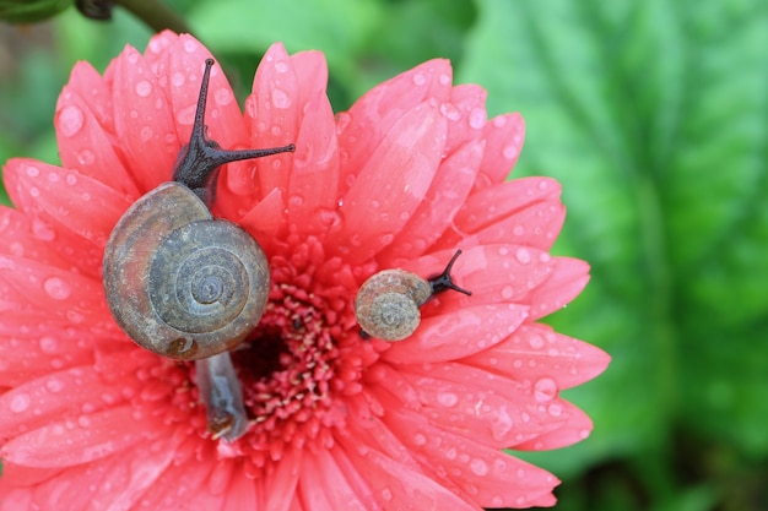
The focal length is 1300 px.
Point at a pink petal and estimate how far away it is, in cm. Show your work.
Pixel: (468, 403)
Edge pixels: (379, 381), (558, 425)
Size in pixels = sqrt((558 - 379)^2 + (425 - 381)^2) = 184 px
Physical size ≈ 2.9 cm
Depth = focal length * physical size / size in pixels = 1300 * 2.9 / 184 = 20.5 cm
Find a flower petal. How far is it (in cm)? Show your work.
Pixel: (390, 184)
Edge pixels: (345, 257), (436, 109)
Size in pixels = sqrt((436 - 345)^2 + (257 - 109)^2) = 174 px
Physical size ≈ 2.7 cm
Depth = focal length * physical size / size in pixels = 1300 * 2.7 / 174 = 20.2 cm
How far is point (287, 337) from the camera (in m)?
0.226
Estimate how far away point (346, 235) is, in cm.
21.1
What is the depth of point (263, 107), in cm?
20.0
